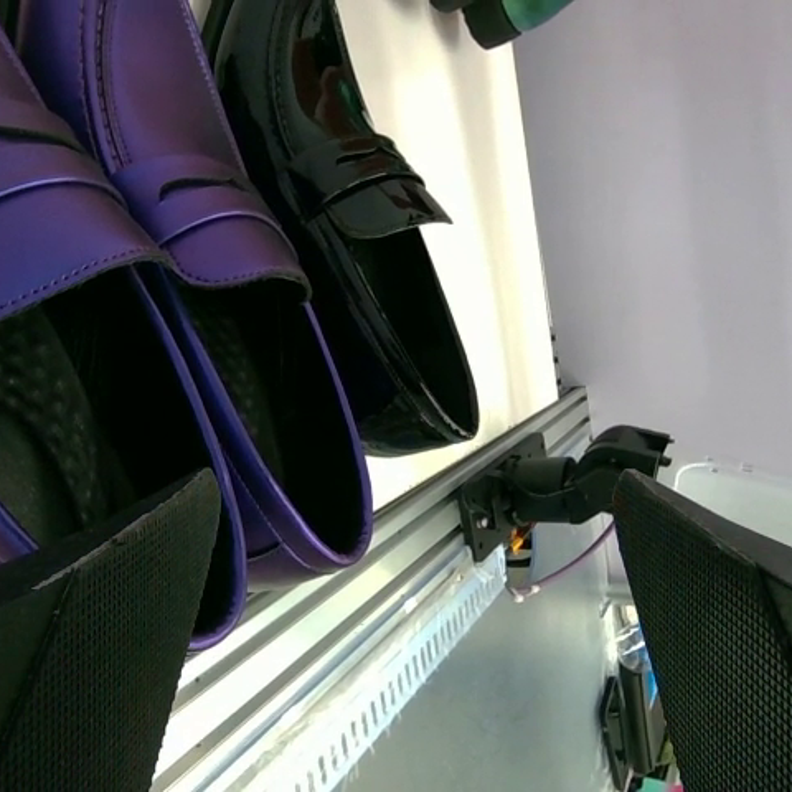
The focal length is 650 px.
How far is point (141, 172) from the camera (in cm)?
21.9
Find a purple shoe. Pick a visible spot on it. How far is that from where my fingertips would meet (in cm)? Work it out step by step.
Where the fingertips would meet: at (414, 478), depth ~ 14.9 cm
Purple shoe: at (117, 65), depth ~ 23.1 cm
Forward = object depth - fingertip depth = 23.1 - 14.9 = 8.2 cm
Right of the fingertips ~ -10.9 cm
Down from the fingertips ~ -13.9 cm
Straight-line distance = sqrt(forward**2 + right**2 + down**2) = sqrt(8.2**2 + (-10.9)**2 + (-13.9)**2) = 19.5 cm
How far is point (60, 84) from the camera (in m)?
0.224
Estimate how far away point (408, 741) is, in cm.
45.7
